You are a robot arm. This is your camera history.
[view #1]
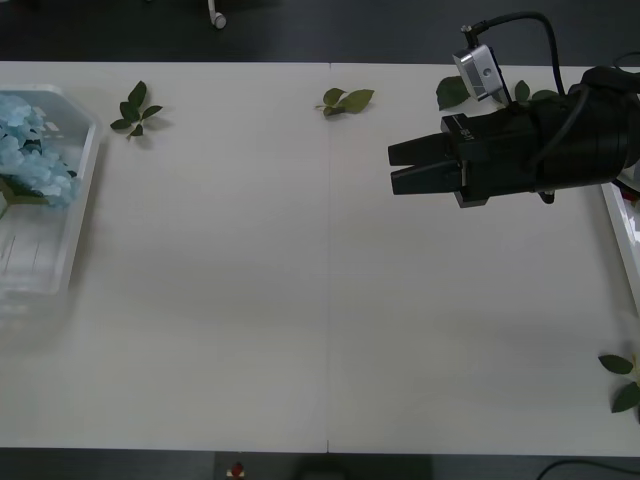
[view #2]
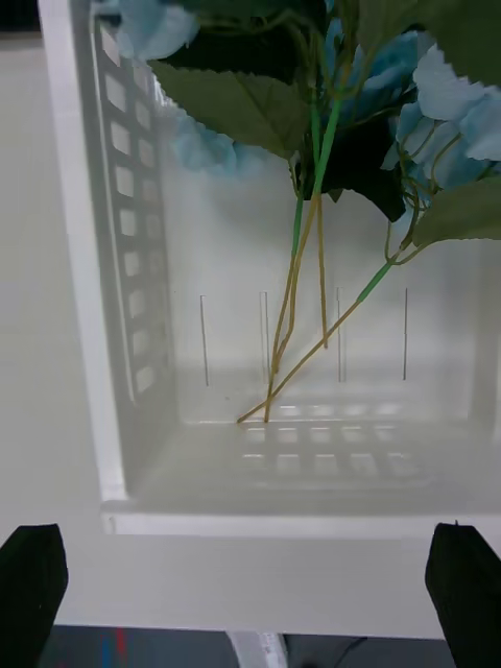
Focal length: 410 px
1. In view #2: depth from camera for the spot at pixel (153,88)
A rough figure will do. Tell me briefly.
12 in from the camera.
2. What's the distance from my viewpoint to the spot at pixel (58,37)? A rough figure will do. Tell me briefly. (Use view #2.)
8 in or so.
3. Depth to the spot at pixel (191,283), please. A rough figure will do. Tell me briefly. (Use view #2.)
13 in, roughly.
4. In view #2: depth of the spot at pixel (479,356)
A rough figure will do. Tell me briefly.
Around 12 in.
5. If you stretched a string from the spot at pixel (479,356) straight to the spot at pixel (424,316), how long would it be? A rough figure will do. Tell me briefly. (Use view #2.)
About 2 in.
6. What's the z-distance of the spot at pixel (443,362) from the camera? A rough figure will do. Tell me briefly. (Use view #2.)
That's 12 in.
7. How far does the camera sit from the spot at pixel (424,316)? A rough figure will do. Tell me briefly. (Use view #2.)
Estimated at 12 in.
